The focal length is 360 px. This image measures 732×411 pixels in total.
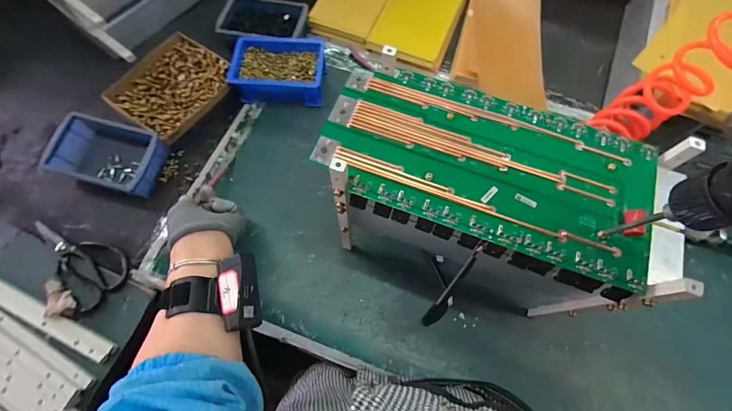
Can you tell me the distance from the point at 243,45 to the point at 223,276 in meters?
0.426

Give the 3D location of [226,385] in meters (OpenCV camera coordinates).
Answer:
(-0.114, 0.148, 0.293)

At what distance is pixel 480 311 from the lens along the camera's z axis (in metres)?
0.483

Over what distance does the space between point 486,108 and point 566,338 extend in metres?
0.339

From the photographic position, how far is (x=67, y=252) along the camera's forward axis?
49.9 centimetres

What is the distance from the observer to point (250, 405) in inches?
12.64

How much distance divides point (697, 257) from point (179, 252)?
2.237ft

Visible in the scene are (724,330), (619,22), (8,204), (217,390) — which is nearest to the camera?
(217,390)

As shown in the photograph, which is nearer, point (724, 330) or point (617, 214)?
point (617, 214)

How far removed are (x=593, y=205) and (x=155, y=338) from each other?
0.410 m

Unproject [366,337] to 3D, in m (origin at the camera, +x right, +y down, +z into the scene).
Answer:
(0.001, 0.174, 0.469)

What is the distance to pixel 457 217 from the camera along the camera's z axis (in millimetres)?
295

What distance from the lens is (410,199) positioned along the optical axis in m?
0.301

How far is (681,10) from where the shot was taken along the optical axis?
51.8 centimetres

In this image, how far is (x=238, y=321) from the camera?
32.8 centimetres

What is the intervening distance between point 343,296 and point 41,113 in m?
0.645

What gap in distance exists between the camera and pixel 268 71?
1.983 feet

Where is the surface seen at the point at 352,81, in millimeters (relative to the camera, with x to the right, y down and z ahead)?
(-13, -118, 339)

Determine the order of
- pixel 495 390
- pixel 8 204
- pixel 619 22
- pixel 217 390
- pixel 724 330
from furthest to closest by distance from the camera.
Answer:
pixel 619 22, pixel 8 204, pixel 724 330, pixel 495 390, pixel 217 390

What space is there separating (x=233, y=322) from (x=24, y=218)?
444 mm

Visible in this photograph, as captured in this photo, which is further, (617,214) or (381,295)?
(381,295)

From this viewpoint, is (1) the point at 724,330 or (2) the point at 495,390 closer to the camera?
(2) the point at 495,390

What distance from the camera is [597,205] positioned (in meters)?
0.299
